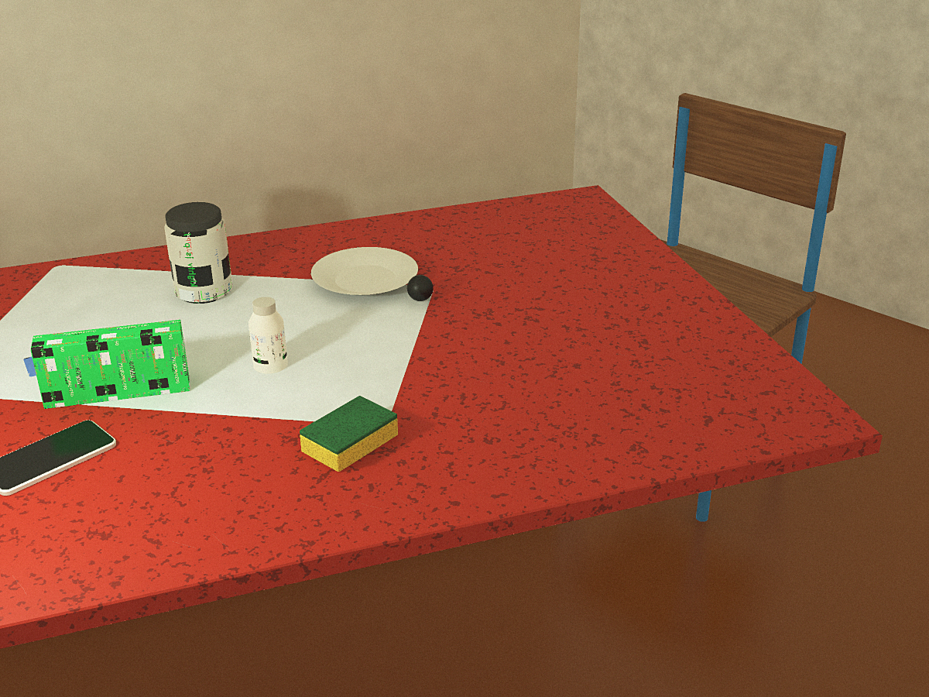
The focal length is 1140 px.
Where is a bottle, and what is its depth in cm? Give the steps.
Location: (267, 337)
Endpoints: (263, 296), (271, 373)
Apparent span = √((271 − 263)² + (373 − 296)²) = 77 px
Real span ≈ 10.5 cm
Depth = focal length × real span / apparent span = 1140 × 10.5 / 77 = 155.5 cm
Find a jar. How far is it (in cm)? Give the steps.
Location: (198, 252)
Endpoints: (191, 202), (206, 302)
Apparent span = √((206 − 191)² + (302 − 202)²) = 101 px
Real span ≈ 15.1 cm
Depth = focal length × real span / apparent span = 1140 × 15.1 / 101 = 170.4 cm
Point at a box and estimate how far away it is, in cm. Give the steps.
Location: (111, 363)
Endpoints: (35, 372), (185, 354)
Apparent span = √((185 − 35)² + (372 − 354)²) = 151 px
Real span ≈ 18.7 cm
Depth = focal length × real span / apparent span = 1140 × 18.7 / 151 = 141.2 cm
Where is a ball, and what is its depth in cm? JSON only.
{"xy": [419, 287], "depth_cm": 170.2}
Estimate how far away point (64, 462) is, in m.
1.36
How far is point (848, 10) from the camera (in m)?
3.26
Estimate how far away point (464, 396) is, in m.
1.50
